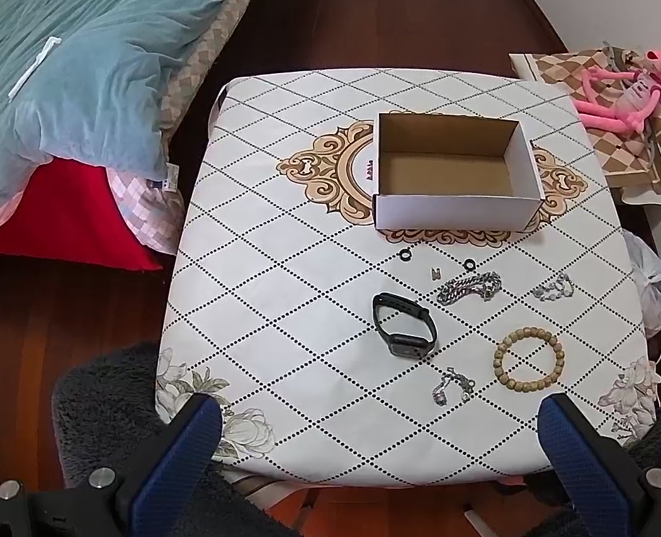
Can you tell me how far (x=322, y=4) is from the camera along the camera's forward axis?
148.4 cm

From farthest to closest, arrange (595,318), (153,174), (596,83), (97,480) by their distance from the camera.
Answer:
1. (596,83)
2. (153,174)
3. (595,318)
4. (97,480)

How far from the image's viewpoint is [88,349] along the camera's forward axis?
919mm

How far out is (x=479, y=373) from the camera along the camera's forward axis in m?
0.365

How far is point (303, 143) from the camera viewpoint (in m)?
0.512

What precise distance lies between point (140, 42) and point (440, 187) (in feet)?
1.707

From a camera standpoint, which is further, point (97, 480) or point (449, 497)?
point (449, 497)

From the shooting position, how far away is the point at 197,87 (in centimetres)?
68.0

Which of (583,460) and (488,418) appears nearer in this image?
(583,460)

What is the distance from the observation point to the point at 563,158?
0.465 meters

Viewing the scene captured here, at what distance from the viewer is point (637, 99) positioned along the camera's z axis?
2.166ft

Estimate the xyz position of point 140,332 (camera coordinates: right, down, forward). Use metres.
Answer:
(-0.506, 0.161, 0.926)

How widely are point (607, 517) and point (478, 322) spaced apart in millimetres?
345

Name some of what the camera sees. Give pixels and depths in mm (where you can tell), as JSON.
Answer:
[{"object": "small silver chain", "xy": [441, 396]}, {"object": "blue quilt", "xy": [79, 45]}, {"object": "silver chain bracelet", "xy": [467, 288]}, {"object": "desk", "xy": [274, 296], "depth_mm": 423}, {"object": "wooden bead bracelet", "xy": [530, 359]}, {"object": "black watch", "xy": [404, 325], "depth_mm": 395}]

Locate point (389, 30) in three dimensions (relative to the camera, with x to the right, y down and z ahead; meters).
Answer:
(0.210, -0.973, 1.348)

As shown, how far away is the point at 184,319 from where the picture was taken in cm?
42.2

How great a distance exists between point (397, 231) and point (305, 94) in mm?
280

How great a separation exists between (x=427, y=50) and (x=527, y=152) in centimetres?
113.7
